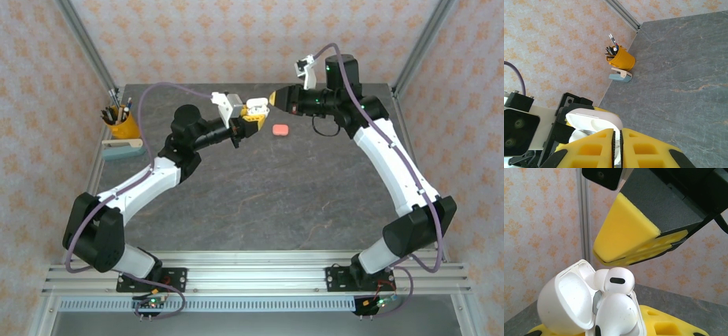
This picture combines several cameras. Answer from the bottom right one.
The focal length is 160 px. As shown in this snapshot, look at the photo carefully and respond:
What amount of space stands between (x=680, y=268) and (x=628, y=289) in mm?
668

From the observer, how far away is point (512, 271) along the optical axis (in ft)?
1.635

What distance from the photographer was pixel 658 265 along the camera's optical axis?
71.7 cm

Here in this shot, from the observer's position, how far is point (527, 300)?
1.862 ft

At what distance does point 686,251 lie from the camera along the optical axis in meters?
0.649

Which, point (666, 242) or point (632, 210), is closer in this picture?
point (632, 210)

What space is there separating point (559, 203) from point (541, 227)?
131 millimetres

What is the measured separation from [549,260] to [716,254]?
0.650 metres

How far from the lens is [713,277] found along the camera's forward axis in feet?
2.097

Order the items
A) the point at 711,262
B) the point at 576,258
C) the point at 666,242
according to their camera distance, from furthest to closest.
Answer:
1. the point at 576,258
2. the point at 711,262
3. the point at 666,242

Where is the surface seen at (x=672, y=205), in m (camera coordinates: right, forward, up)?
(0.034, 0.097, 0.028)

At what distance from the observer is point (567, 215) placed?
0.691 meters

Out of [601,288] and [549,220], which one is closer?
[601,288]

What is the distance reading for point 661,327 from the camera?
6.7 cm

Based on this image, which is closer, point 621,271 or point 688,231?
point 621,271

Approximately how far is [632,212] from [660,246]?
0.043 meters

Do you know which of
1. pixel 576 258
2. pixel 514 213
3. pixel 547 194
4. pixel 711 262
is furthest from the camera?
pixel 576 258

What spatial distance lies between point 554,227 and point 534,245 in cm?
11.3

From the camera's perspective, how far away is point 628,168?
156mm

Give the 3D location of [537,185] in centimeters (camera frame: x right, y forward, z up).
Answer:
(-26.2, 53.1, 22.2)

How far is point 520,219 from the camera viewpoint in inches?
19.56

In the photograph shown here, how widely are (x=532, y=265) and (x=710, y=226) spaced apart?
657 millimetres

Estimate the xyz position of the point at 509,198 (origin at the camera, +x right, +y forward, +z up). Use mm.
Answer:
(-306, 458, 156)
